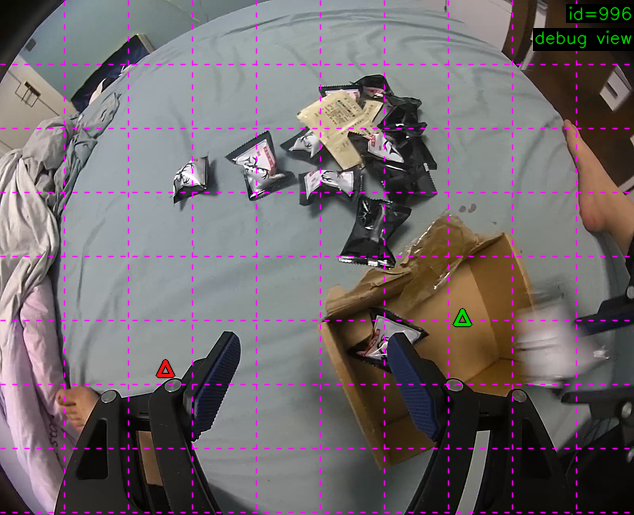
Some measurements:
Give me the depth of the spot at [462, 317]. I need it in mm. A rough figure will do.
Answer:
220 millimeters
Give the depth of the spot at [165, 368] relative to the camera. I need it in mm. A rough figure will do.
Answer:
244 millimeters
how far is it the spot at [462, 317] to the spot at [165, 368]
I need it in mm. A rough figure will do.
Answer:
350 millimeters
